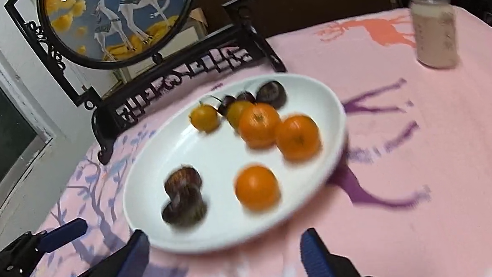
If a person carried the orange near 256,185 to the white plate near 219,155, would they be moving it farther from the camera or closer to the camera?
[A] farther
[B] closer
A
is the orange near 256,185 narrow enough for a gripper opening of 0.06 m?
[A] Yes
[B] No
A
